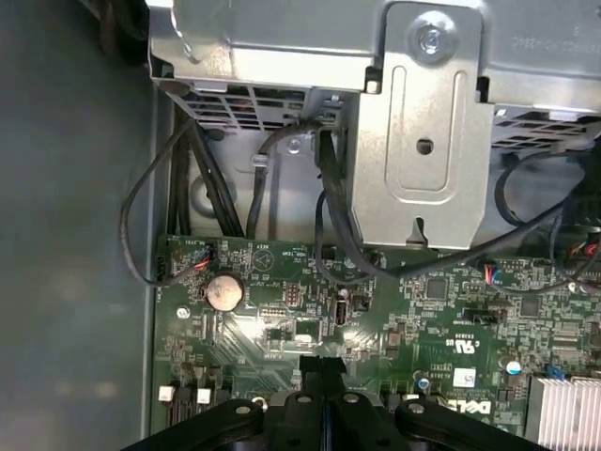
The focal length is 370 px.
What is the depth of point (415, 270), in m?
0.207
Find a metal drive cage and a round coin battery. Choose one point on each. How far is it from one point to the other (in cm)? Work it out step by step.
Metal drive cage: at (423, 123), depth ≈ 13.0 cm
Round coin battery: at (224, 292), depth ≈ 20.9 cm
Gap across the image ≈ 11.2 cm
Depth gap = 20.9 - 13.0 = 7.9 cm
Distance = √(gap across the image² + depth gap²) = √(11.2² + 7.9²) = 13.7 cm
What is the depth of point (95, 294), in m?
0.150
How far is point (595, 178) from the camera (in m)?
0.161
